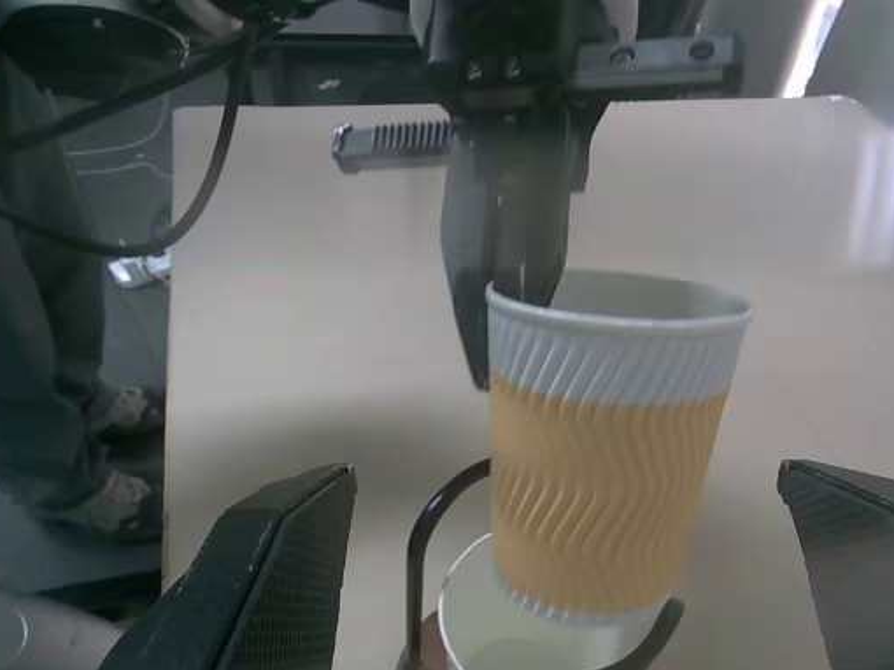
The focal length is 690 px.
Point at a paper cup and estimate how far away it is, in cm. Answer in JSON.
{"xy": [610, 377], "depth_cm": 15.5}
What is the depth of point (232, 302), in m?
0.470
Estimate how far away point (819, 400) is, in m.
0.445
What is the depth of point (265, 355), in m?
0.438
